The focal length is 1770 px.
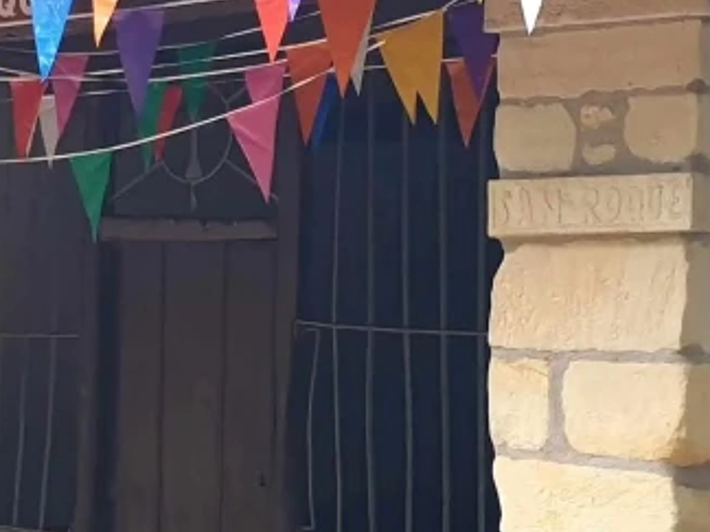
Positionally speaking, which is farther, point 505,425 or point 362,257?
point 362,257

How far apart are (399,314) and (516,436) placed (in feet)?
5.21

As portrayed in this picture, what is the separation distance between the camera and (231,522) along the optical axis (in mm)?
5319

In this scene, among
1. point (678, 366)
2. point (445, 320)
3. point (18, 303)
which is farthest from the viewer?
point (18, 303)

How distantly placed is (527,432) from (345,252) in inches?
70.4

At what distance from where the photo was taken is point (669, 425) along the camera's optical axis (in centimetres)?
318

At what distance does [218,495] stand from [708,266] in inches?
97.0

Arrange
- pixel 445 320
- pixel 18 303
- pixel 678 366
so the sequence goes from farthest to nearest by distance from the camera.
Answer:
pixel 18 303 > pixel 445 320 > pixel 678 366

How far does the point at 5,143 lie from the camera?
5.83 meters

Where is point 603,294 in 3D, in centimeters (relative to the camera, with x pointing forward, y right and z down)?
(326, 45, 5)

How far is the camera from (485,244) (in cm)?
479

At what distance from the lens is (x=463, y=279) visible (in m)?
4.82

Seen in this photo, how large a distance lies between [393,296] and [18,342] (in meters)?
1.51

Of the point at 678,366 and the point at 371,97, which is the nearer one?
the point at 678,366

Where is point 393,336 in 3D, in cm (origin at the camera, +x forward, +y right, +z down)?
(496, 11, 20)

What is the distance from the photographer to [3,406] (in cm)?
587

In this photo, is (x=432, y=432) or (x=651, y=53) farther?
(x=432, y=432)

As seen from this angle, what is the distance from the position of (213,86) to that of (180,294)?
668 mm

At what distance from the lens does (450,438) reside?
482 cm

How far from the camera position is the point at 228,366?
5.34m

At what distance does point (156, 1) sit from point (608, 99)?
1.23 m

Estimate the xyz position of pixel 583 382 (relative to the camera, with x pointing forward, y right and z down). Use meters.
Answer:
(3.28, 0.42, 0.21)

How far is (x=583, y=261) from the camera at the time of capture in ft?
10.8
